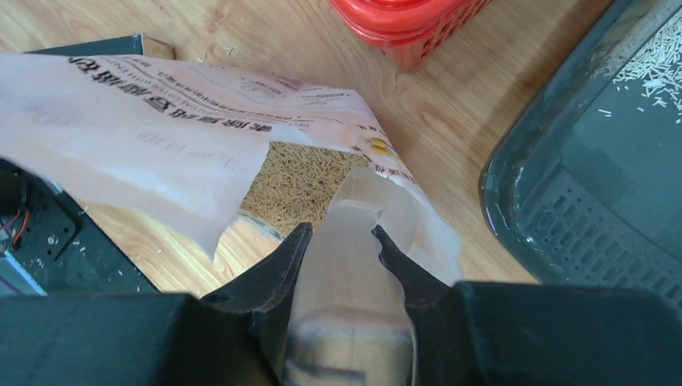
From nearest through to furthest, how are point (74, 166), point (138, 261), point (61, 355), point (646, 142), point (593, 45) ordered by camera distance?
point (61, 355) → point (74, 166) → point (593, 45) → point (646, 142) → point (138, 261)

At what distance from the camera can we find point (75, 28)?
0.404m

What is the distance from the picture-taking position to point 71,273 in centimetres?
43.2

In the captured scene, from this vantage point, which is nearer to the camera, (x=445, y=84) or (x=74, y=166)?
(x=74, y=166)

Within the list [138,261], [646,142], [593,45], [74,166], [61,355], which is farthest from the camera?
[138,261]

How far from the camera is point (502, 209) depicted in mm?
268

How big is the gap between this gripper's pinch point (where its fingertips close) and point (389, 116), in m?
0.226

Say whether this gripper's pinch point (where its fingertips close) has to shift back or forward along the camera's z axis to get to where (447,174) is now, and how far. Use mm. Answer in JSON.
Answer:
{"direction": "forward", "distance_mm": 192}

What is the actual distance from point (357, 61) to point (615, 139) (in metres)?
0.248

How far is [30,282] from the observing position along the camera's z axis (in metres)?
0.446

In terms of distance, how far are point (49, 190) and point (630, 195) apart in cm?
63.6

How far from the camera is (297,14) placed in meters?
0.355

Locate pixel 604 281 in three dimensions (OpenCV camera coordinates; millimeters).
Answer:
(199, 68, 255)

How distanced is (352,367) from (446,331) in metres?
0.029

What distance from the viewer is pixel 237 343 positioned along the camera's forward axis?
48 millimetres

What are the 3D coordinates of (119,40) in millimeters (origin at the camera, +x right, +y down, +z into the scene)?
(-218, -150, 341)

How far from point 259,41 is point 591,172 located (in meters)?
0.349

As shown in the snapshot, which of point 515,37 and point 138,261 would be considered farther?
point 138,261

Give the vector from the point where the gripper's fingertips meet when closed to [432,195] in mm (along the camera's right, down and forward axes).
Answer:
(101, -14, 196)

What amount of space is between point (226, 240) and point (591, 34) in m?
0.383

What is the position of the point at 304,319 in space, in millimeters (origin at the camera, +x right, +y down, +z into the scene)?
(-7, 26, 71)

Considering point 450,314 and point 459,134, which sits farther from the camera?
point 459,134

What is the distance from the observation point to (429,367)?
52mm

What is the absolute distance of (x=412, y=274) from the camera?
8.8 centimetres

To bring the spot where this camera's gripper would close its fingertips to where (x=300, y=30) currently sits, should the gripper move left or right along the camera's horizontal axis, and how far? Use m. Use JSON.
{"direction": "left", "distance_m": 0.033}

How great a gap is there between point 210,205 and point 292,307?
0.066 meters

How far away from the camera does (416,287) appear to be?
0.080 metres
